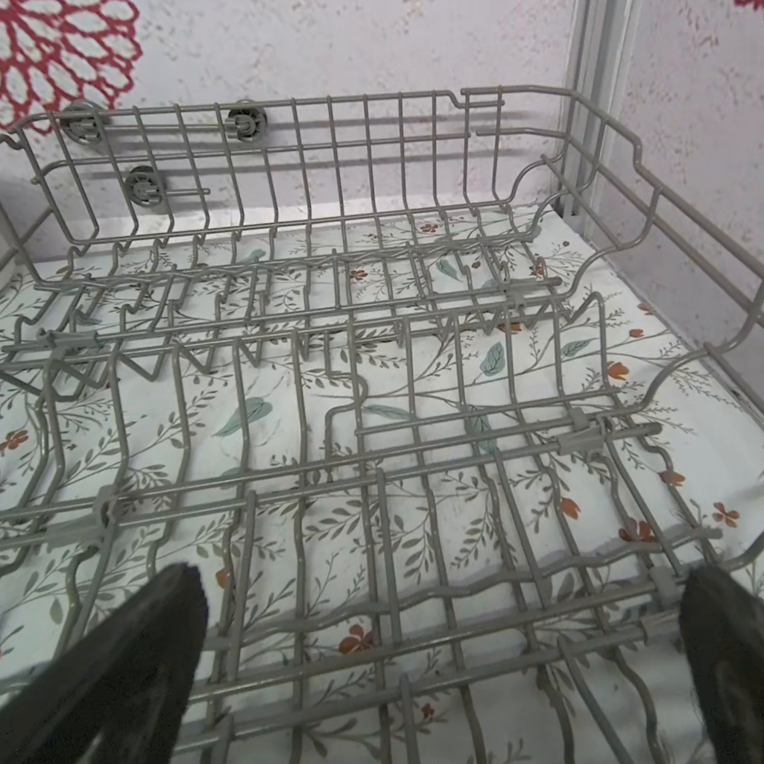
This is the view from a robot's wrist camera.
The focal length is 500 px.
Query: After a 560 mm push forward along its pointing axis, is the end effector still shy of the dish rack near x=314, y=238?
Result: no
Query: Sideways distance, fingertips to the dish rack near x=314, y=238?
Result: 11.9 cm to the left
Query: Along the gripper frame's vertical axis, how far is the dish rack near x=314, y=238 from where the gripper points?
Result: 5.4 cm down
